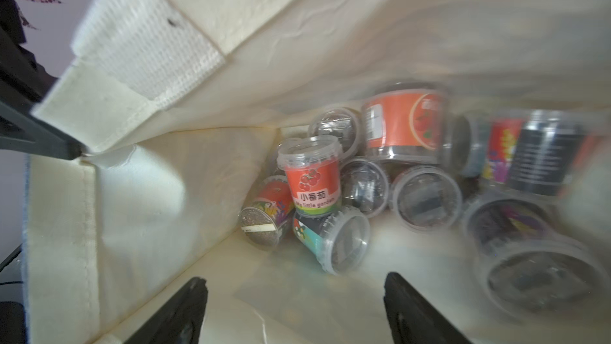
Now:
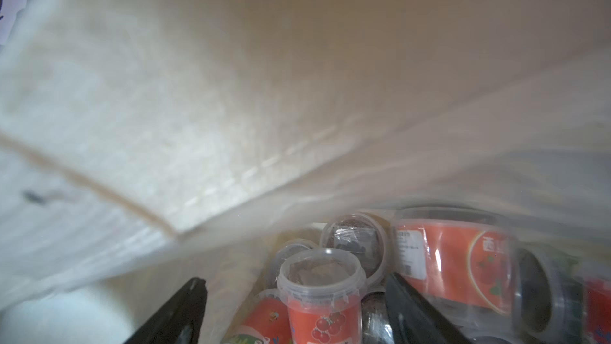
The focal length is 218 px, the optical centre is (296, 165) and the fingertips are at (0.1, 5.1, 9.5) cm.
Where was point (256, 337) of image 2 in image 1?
[266, 201]
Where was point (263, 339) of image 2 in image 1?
[271, 202]
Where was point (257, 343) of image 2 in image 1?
[267, 204]
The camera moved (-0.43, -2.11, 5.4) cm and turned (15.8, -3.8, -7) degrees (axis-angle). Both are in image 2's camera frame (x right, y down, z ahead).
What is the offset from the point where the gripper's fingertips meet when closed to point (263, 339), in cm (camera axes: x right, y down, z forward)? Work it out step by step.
In image 1: (271, 202)
Lens distortion: small, but non-square pixels can throw off triangulation
Depth by eye ≈ 18.0 cm
Right of the camera ≈ -2.7 cm
Down from the camera ≈ 13.4 cm
Offset = (right, down, depth) − fingertips = (-2.7, 13.4, 18.0) − (0.1, 5.1, 9.5) = (-2.8, 8.3, 8.5) cm
Between the fingers? no
